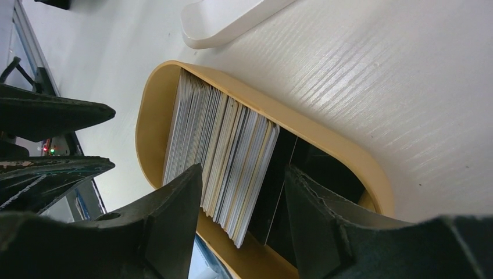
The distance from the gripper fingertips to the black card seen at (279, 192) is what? Looks like 42 millimeters.
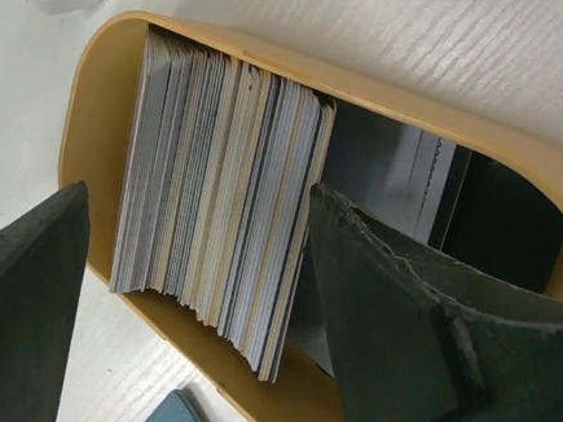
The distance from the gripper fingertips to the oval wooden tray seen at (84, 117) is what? Looks like 76 millimeters.
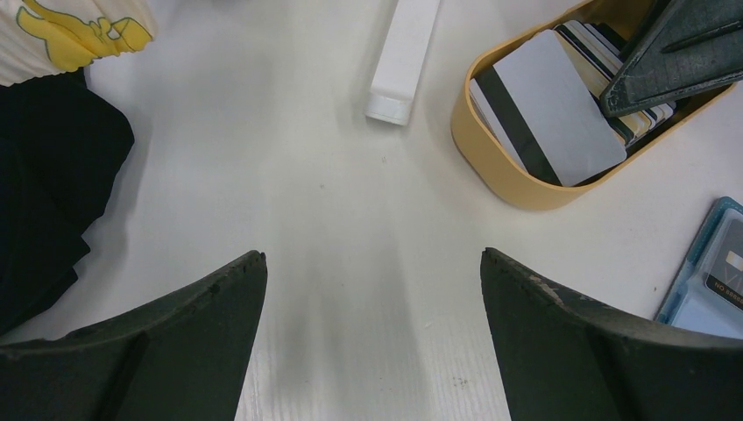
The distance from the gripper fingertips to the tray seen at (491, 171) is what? Looks like 112 millimeters.
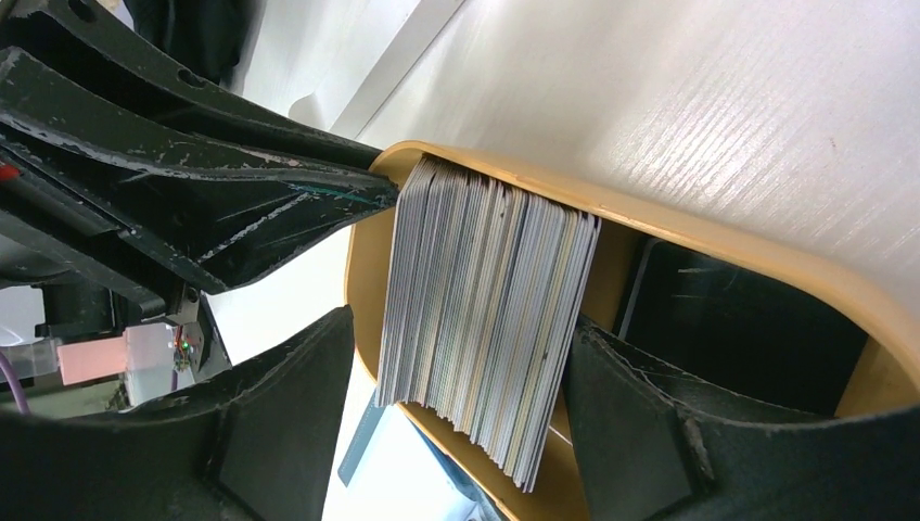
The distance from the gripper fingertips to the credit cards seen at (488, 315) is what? Looks like 12 millimeters.
